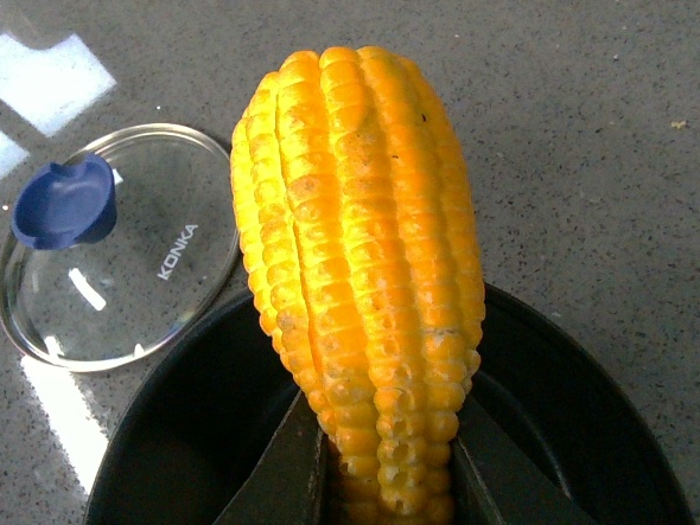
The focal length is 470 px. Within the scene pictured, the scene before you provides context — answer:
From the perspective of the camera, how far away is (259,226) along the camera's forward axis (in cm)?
8.5

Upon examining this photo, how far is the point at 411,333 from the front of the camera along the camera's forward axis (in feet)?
0.24

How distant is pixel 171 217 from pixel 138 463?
0.17 meters

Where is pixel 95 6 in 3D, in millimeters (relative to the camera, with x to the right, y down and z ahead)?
(-225, -227, 412)

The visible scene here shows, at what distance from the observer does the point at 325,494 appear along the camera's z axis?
0.08 meters

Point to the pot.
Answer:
(577, 452)

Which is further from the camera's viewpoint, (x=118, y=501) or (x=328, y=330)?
(x=118, y=501)

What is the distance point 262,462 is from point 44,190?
253 millimetres

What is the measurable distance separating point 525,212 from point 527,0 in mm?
162

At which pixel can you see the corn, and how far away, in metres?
[363,286], 0.075 metres

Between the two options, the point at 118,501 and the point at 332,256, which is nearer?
the point at 332,256

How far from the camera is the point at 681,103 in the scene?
0.26 metres

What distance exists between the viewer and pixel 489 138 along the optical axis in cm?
27.4

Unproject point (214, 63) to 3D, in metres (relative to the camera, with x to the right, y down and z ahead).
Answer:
(-0.101, -0.148, 0.347)

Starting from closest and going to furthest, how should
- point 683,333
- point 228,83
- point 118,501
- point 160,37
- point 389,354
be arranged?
point 389,354 < point 118,501 < point 683,333 < point 228,83 < point 160,37

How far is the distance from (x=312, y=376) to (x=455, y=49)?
28.9 cm

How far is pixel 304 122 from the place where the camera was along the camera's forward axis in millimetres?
80

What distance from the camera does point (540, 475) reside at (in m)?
0.07

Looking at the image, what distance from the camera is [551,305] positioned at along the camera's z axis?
0.23m
